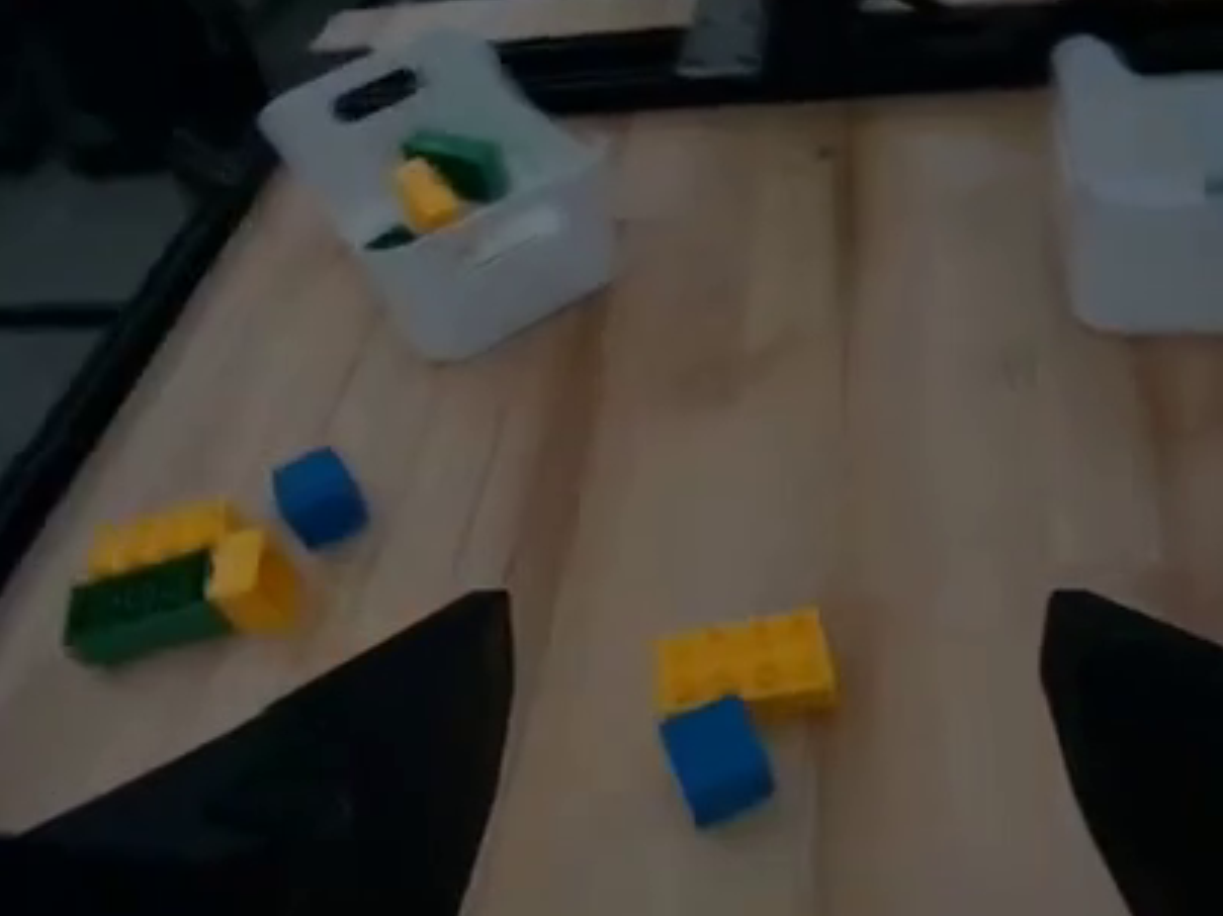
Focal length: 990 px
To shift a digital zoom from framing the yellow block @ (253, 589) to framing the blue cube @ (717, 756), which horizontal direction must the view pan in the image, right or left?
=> right
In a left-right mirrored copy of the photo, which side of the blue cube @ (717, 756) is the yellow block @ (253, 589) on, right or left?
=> right
